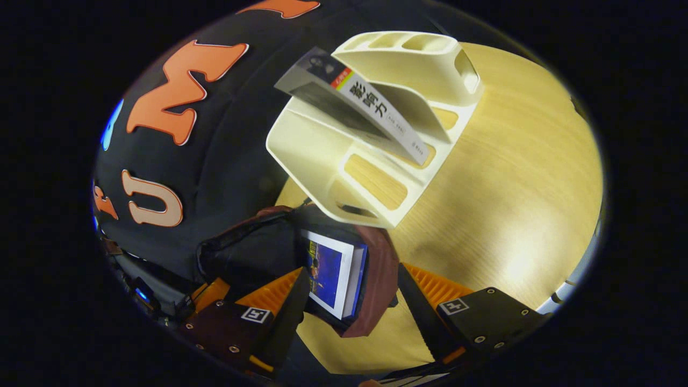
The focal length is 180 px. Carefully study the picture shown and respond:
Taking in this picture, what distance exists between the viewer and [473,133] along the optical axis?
0.637 ft

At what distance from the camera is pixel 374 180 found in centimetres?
32.3

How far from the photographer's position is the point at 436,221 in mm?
222

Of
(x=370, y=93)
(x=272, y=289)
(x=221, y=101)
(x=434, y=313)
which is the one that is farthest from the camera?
(x=221, y=101)

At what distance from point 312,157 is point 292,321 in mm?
333

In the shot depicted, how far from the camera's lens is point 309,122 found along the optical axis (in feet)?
1.014

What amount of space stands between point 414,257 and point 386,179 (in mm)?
162

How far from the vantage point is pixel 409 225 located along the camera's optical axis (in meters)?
0.252

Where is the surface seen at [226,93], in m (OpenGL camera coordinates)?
(-0.310, 0.310, -0.285)

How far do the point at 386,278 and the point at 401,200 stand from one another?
14.5 cm

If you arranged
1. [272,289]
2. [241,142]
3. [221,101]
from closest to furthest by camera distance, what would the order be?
1. [272,289]
2. [221,101]
3. [241,142]

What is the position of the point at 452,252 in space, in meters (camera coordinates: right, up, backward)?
(0.149, -0.085, -0.192)

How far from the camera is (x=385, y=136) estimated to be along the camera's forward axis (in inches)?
8.14

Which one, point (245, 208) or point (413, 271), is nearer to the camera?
point (413, 271)

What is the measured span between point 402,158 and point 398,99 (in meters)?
0.127

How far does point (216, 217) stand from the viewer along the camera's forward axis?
478mm

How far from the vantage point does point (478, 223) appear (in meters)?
0.176

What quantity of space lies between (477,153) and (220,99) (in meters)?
0.572

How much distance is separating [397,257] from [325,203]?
0.508 feet

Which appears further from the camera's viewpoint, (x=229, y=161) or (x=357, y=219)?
(x=229, y=161)

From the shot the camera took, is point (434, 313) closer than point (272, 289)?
Yes

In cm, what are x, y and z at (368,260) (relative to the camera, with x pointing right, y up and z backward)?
(3.7, -11.2, -25.1)

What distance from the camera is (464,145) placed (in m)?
0.206
